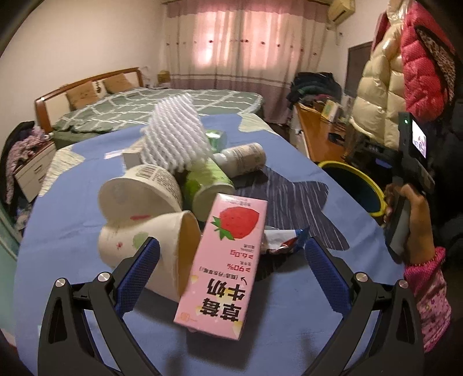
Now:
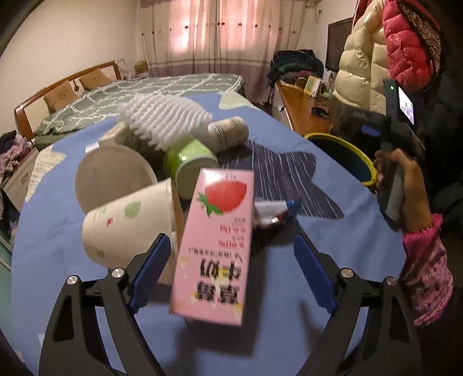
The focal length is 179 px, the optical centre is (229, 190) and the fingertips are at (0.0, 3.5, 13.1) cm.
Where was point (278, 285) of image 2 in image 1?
[280, 309]
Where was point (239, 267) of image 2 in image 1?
[243, 289]
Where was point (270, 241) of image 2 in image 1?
[277, 268]
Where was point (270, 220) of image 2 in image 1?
[279, 246]
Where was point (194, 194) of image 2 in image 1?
[209, 218]
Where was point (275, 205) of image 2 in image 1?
[285, 233]
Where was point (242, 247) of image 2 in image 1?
[248, 271]
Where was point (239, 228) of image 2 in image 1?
[247, 253]
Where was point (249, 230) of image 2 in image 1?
[257, 256]
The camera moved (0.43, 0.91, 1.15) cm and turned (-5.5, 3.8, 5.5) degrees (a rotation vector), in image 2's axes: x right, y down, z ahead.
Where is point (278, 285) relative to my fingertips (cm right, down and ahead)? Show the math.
Same point in image 1: (280, 309)
Lens distortion: too large to triangulate
Depth ≈ 14.0 cm
Right of the camera ≈ 4.4 cm
Down from the camera ≈ 8.6 cm
Offset = (right, down, depth) - fingertips = (4.4, 8.6, 14.0) - (0.0, 3.5, 13.1) = (4.4, 5.1, 0.9) cm
Between the fingers? no
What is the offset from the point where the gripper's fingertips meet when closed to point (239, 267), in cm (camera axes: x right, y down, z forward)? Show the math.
Same point in image 1: (243, 289)
Lens distortion: too large to triangulate
Depth ≈ 10.4 cm
Right of the camera ≈ 0.6 cm
Down from the camera ≈ 4.8 cm
Offset = (right, down, depth) - fingertips = (0.6, 4.8, 10.4) - (0.0, 3.5, 13.1) = (0.6, 1.3, -2.7) cm
Between the fingers? maybe
